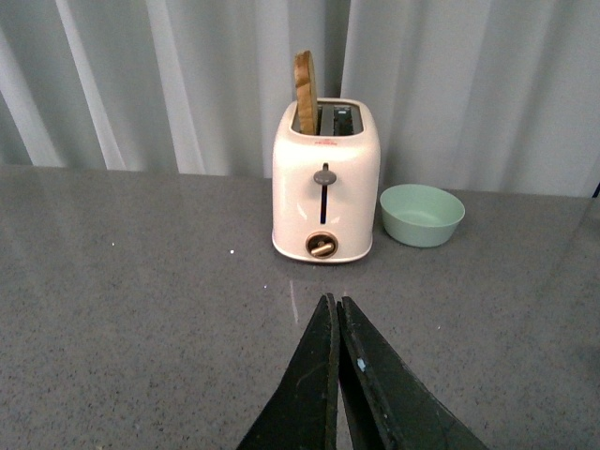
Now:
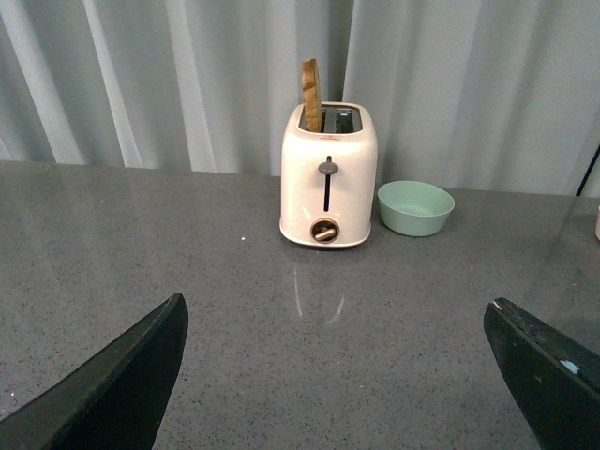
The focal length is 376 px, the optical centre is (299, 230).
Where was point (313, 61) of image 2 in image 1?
[307, 53]
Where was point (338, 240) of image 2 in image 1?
[337, 255]
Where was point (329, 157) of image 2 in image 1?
[326, 164]
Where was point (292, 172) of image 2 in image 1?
[284, 181]
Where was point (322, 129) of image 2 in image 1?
[317, 130]
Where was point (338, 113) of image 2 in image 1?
[336, 111]
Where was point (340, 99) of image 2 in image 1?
[338, 95]
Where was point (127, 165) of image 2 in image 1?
[108, 167]
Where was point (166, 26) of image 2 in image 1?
[145, 15]
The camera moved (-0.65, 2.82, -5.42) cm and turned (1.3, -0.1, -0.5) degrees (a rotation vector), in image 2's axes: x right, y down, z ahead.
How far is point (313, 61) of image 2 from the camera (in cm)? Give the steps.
Match in image 1: (307, 53)
Lens distortion: small
With the camera's turn undone = (307, 53) rotated by (-1.3, 0.1, 0.5) degrees = (309, 63)
Parallax in x = 309 - 313 = -4 px, too small to triangulate
Depth ~ 50.9 cm
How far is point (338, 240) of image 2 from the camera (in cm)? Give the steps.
Match in image 1: (337, 255)
Lens distortion: small
With the camera's turn undone = (337, 255) rotated by (-1.3, 0.1, 0.5) degrees = (337, 264)
Parallax in y = 264 - 240 = 24 px
Pixels from centre = 264 - 230 = 34 px
Depth = (focal length * move down - pixels from centre * move ahead) / parallax = (376 * 2.82 - 34 * (-5.42)) / 24 = (1060.32 - (-184.28)) / 24 = 1244.6 / 24 = 51.9 cm
